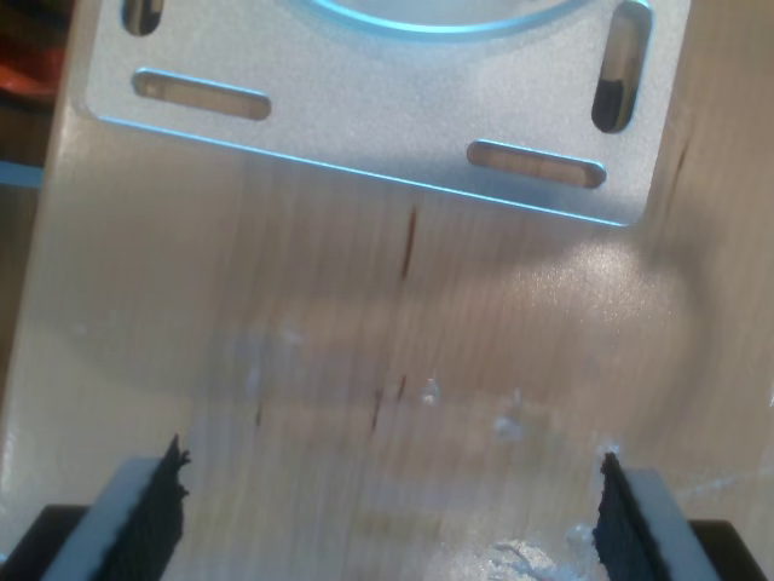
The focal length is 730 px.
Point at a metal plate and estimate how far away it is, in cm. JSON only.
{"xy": [371, 99], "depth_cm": 16.1}
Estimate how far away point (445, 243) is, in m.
0.17
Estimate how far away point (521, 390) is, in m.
0.17
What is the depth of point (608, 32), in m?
0.16
